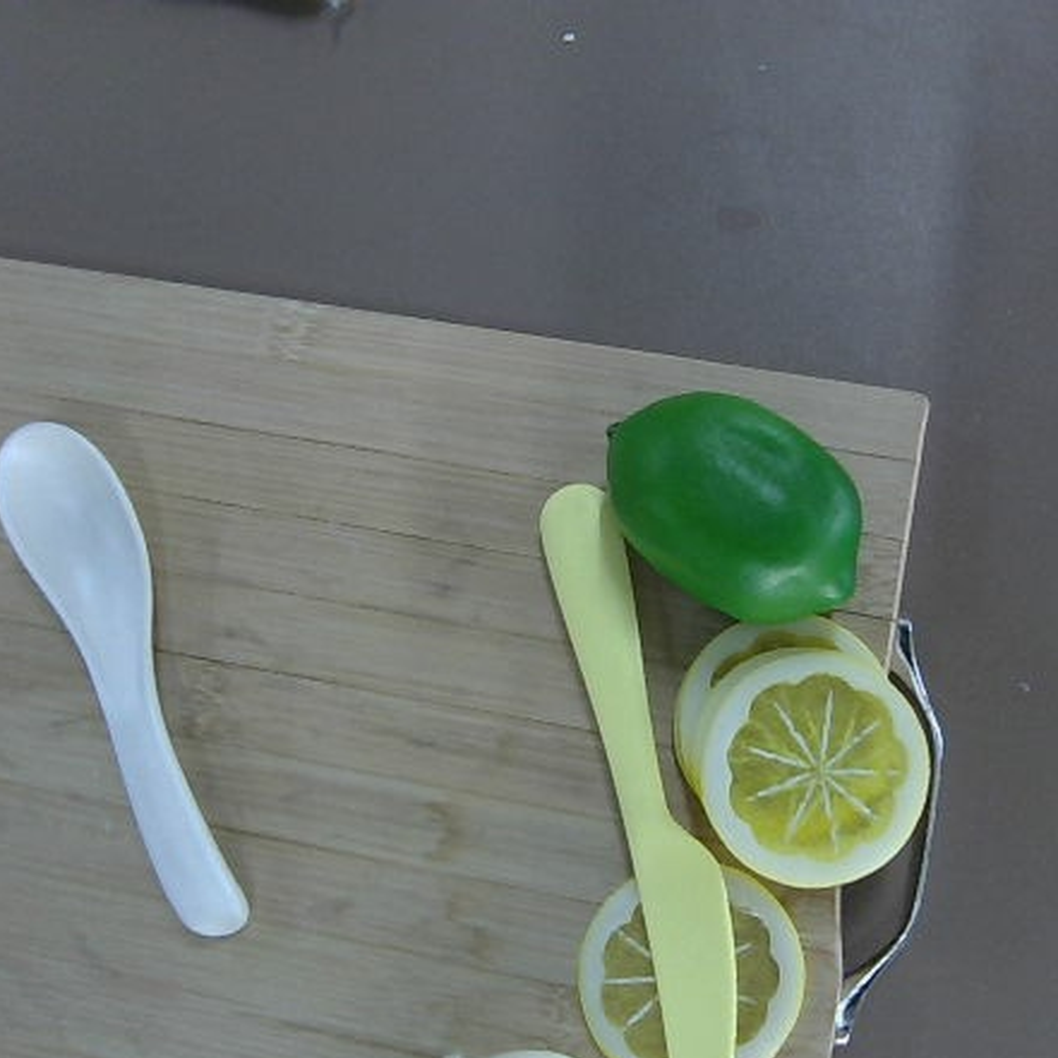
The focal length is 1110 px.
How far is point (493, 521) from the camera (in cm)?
31.5
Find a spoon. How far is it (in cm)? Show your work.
Position in the image: (63, 505)
Edge pixels: (27, 424), (246, 923)
Size in pixels = √((246 - 27)² + (923 - 424)²) = 545 px
Actual size ≈ 15.0 cm
Depth = focal length × actual size / size in pixels = 1110 × 15.0 / 545 = 30.6 cm
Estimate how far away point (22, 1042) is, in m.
0.305
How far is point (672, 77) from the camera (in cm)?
34.7
